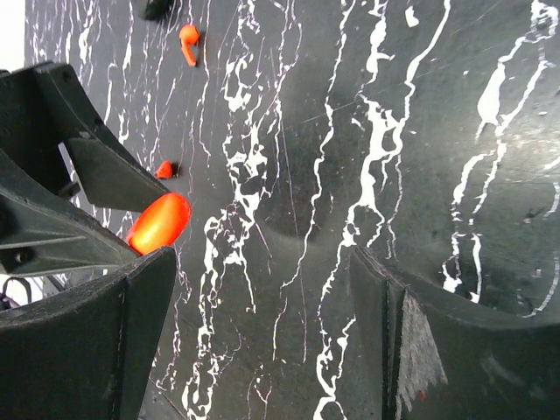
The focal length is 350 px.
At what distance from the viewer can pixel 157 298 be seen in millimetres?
123

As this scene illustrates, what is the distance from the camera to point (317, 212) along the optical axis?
236 mm

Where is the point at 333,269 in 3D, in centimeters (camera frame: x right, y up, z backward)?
(3.5, -3.8, -22.9)

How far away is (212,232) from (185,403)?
186mm

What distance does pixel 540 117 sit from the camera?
0.156m

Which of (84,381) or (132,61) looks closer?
(84,381)

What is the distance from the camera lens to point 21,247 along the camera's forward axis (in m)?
0.204

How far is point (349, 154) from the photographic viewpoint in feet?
0.714

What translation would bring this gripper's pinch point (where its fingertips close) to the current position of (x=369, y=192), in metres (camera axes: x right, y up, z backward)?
(0.063, 0.030, -0.061)

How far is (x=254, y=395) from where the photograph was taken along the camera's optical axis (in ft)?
0.932

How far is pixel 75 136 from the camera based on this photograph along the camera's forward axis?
22.5 cm

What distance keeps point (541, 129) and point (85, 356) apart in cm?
19.5

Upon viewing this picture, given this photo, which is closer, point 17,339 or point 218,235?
point 17,339

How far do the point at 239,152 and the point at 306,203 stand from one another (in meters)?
0.077

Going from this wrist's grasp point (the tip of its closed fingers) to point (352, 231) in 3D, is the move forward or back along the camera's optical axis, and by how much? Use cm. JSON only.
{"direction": "forward", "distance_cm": 7.0}

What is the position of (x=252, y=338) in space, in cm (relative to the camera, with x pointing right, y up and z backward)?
(-2.3, -10.2, -28.1)

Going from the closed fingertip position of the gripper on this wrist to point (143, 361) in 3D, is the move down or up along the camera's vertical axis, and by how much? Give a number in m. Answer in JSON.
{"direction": "down", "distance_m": 0.031}

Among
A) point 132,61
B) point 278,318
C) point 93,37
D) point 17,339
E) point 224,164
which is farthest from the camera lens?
point 93,37

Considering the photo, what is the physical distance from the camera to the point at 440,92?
7.16 inches

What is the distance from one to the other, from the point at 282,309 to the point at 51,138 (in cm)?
19.8

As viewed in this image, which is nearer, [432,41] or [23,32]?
[432,41]

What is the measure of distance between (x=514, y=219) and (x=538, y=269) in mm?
25

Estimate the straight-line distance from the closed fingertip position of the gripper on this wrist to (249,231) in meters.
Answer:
0.129

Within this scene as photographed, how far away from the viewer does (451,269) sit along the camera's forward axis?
183 mm

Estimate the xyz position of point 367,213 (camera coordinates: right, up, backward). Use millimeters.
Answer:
(53, 0, -212)

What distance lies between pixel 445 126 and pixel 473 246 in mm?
64

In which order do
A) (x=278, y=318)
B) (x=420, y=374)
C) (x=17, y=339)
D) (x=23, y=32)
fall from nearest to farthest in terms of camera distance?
1. (x=17, y=339)
2. (x=420, y=374)
3. (x=278, y=318)
4. (x=23, y=32)
